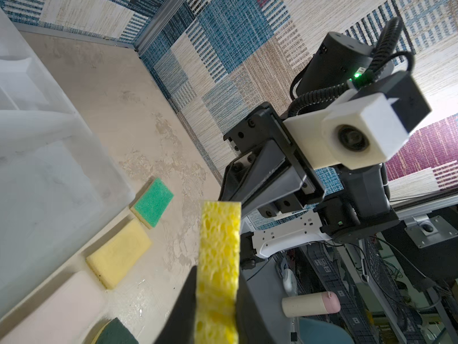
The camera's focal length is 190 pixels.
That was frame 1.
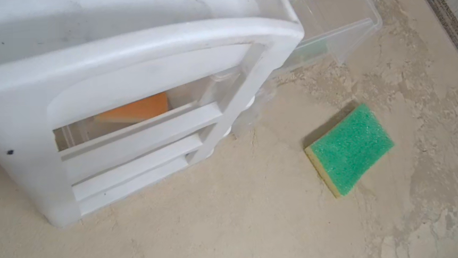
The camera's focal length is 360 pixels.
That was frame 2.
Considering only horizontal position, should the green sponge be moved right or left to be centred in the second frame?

left

